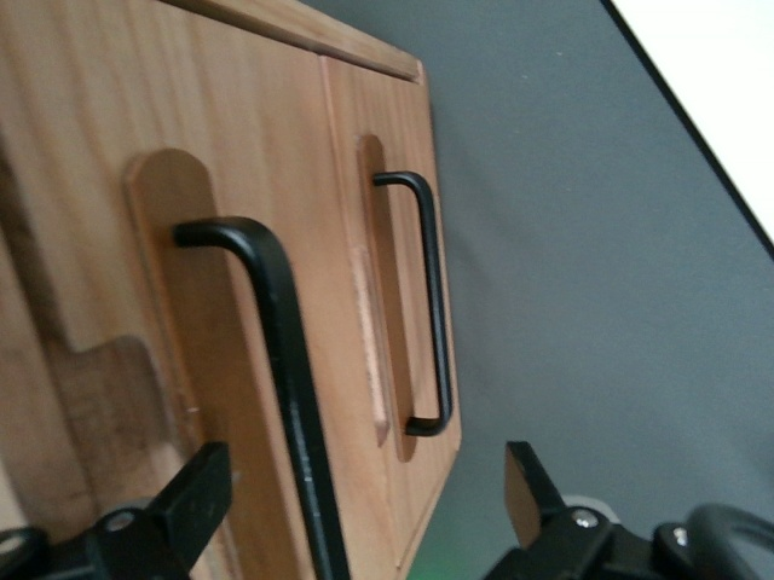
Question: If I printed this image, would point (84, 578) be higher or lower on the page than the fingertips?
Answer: Lower

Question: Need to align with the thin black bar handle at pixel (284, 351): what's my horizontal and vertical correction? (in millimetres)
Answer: Left 21 millimeters / up 39 millimeters

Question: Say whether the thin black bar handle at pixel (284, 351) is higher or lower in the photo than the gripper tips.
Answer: Higher

